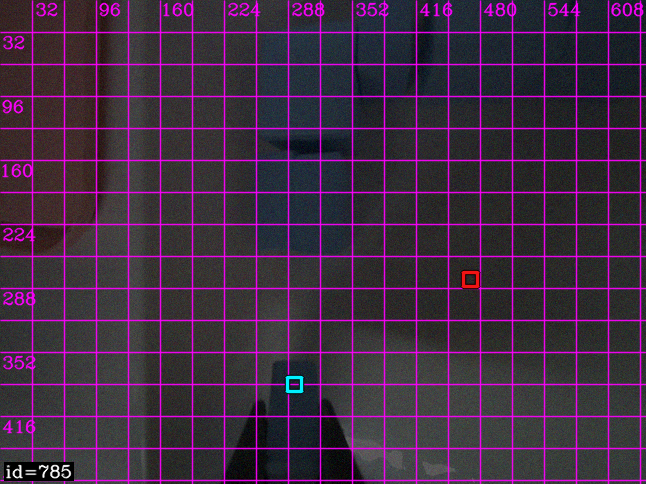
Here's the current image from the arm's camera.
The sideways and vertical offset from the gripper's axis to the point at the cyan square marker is 0 millimetres right and 8 millimetres up.
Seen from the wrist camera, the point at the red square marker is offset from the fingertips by 64 millimetres right.
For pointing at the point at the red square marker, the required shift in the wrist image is up.
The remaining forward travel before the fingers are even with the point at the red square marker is 31 millimetres.
